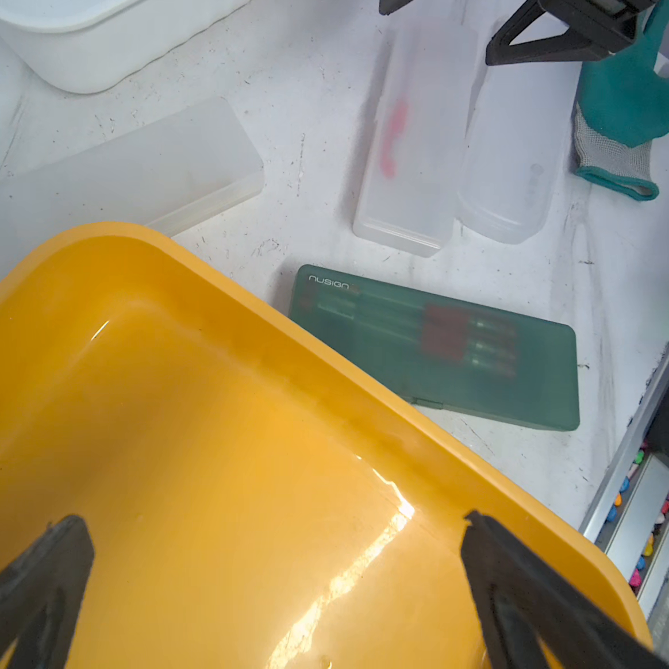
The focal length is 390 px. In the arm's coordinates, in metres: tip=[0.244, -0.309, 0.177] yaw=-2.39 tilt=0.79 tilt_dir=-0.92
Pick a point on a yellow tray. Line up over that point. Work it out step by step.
Yellow tray: at (122, 397)
Where the gripper would land: (261, 488)
Error right in the picture ≈ -0.087 m
Error up in the picture ≈ 0.052 m
Picture right, in the arm's axes = (cos(yaw), sin(yaw)) = (cos(-2.39), sin(-2.39)) = (-0.731, -0.683)
Picture up, in the arm's axes = (-sin(yaw), cos(yaw)) = (0.683, -0.731)
Move = error right × picture right + error up × picture up = -0.087 × (-0.731, -0.683) + 0.052 × (0.683, -0.731) = (0.099, 0.021) m
Target = tip + move = (0.244, -0.309) + (0.099, 0.021) = (0.343, -0.288) m
Distance to move = √(0.099² + 0.021²) = 0.101 m
Already lined up (within 0.02 m)? 0.101 ≥ 0.02, so no
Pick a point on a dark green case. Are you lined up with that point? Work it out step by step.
Dark green case: at (460, 356)
Where the gripper would land: (261, 488)
Error right in the picture ≈ 0.132 m
Error up in the picture ≈ 0.075 m
Picture right, in the arm's axes = (cos(yaw), sin(yaw)) = (cos(-2.39), sin(-2.39)) = (-0.731, -0.683)
Picture up, in the arm's axes = (-sin(yaw), cos(yaw)) = (0.683, -0.731)
Move = error right × picture right + error up × picture up = 0.132 × (-0.731, -0.683) + 0.075 × (0.683, -0.731) = (-0.045, -0.145) m
Target = tip + move = (0.244, -0.309) + (-0.045, -0.145) = (0.199, -0.454) m
Distance to move = √((-0.045)² + (-0.145)²) = 0.152 m
Lined up (within 0.02 m)? 0.152 ≥ 0.02, so no
